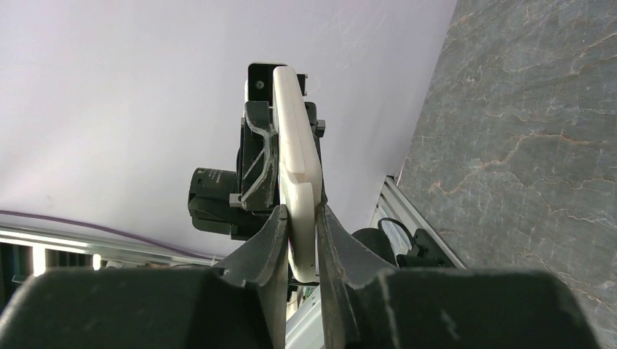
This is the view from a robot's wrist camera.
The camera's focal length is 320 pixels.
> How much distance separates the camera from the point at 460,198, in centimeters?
43.6 centimeters
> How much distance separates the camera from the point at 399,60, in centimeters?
62.6 centimeters
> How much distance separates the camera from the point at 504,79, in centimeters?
39.4 centimeters
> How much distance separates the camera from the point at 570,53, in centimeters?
30.9 centimeters
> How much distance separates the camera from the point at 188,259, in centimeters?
73.6 centimeters
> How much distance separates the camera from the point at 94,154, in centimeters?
65.6 centimeters
